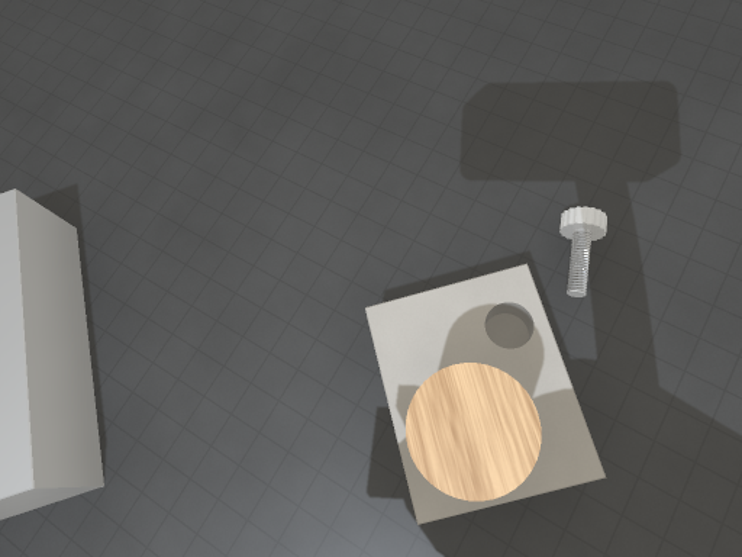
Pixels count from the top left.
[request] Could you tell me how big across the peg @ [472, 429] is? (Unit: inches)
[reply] 1.3
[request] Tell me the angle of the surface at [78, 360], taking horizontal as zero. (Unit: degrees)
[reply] 90
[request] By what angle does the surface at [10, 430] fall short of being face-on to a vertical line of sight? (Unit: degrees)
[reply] 0
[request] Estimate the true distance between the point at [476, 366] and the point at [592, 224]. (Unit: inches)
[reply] 4.8
